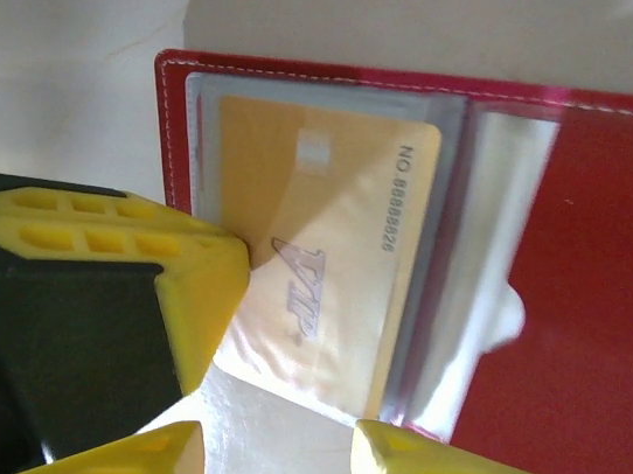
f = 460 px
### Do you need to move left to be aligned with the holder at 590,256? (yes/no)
No.

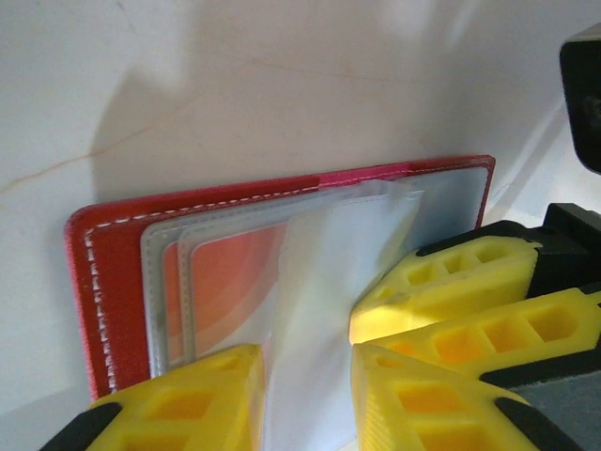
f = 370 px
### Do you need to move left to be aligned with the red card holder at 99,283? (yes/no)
Yes.

